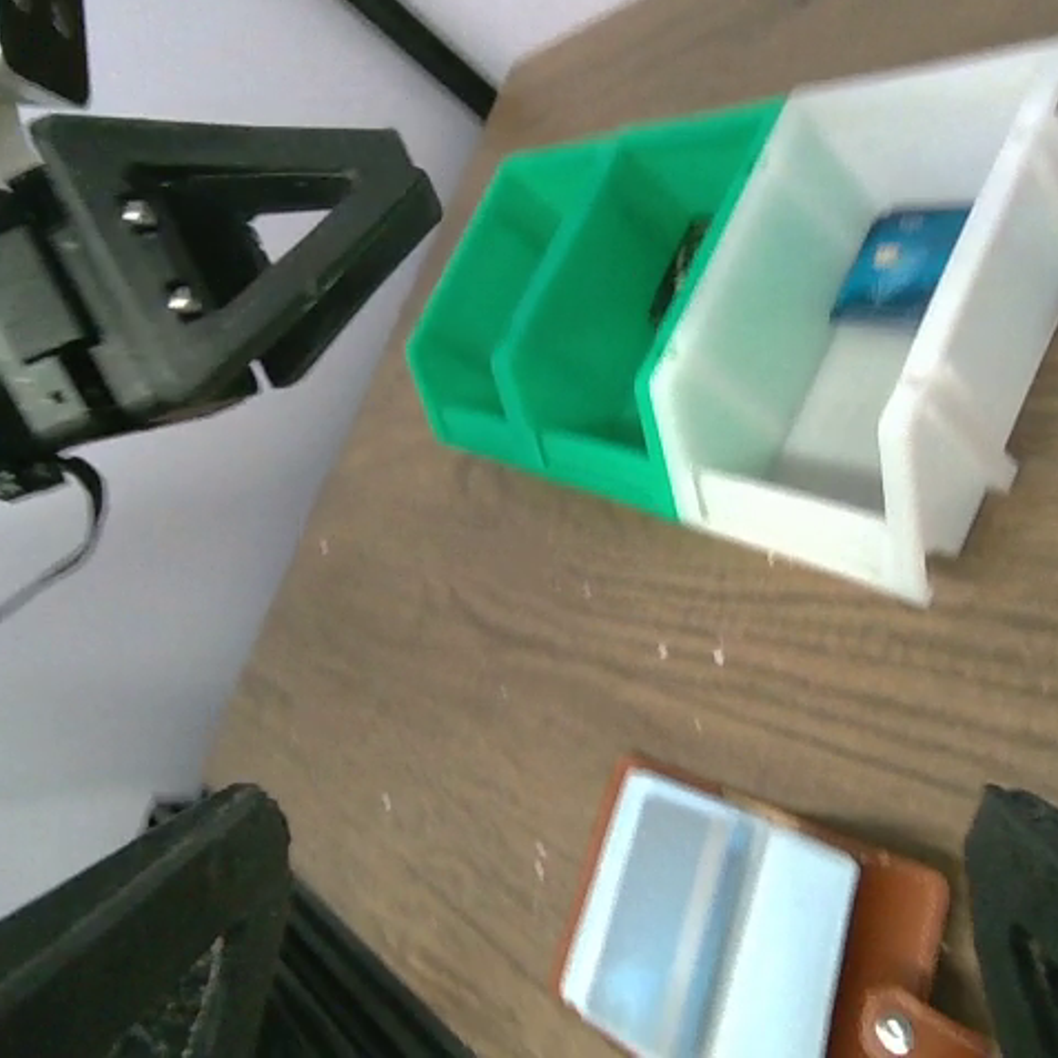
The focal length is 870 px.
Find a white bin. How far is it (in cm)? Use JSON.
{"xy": [828, 446], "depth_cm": 37.5}
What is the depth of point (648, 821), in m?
0.354
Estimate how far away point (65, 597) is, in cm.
67.9
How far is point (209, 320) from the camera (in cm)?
19.9
